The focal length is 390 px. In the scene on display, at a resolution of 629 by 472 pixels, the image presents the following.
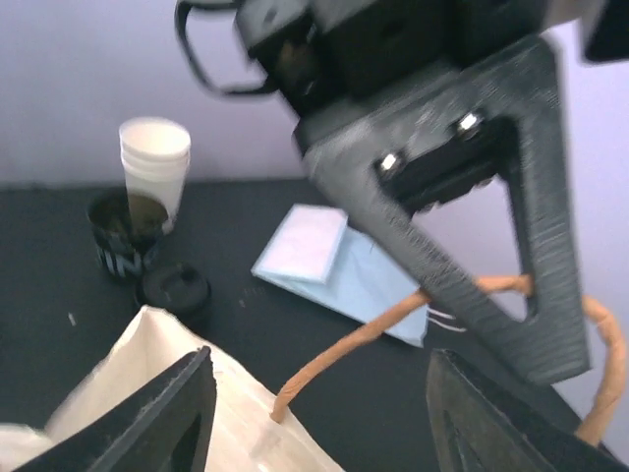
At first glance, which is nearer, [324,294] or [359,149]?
[359,149]

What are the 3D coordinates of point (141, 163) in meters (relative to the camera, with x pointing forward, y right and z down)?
(0.481, -0.213, -0.092)

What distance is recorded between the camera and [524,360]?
89 mm

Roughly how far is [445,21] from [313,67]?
0.032 m

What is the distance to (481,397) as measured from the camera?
6.9 cm

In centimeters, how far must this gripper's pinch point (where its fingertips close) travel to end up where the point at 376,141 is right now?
6.0

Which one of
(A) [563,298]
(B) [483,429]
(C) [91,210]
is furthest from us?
(C) [91,210]

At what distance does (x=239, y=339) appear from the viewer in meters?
0.482

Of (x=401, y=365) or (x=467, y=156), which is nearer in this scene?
(x=467, y=156)

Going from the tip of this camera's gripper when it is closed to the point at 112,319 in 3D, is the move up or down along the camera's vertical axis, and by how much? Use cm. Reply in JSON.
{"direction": "down", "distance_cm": 6.4}

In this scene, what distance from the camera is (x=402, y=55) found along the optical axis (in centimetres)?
9.2

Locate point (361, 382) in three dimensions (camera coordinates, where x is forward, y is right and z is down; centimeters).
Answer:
(48.7, 6.4, 18.4)

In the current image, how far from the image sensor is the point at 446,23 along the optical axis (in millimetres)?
87

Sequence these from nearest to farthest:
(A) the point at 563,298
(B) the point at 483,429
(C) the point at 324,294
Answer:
(B) the point at 483,429
(A) the point at 563,298
(C) the point at 324,294

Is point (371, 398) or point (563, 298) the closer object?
point (563, 298)

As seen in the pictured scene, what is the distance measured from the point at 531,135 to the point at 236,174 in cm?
76.9

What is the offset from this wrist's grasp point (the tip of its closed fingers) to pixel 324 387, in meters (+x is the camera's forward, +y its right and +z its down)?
(0.371, 0.015, 0.150)

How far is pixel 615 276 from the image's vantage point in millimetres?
514

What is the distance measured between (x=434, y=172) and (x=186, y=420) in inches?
3.44

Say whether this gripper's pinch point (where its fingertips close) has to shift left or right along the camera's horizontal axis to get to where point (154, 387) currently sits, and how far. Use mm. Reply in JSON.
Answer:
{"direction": "left", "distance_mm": 33}

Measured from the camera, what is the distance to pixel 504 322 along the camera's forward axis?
0.091 m

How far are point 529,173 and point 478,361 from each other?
1.831ft

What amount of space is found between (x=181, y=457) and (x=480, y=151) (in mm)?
105

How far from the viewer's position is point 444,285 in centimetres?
9.5

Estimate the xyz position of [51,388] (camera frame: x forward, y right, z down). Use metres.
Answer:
(0.378, -0.258, 0.151)

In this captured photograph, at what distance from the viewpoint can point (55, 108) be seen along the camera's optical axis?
579 millimetres

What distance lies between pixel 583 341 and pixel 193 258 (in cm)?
52.7
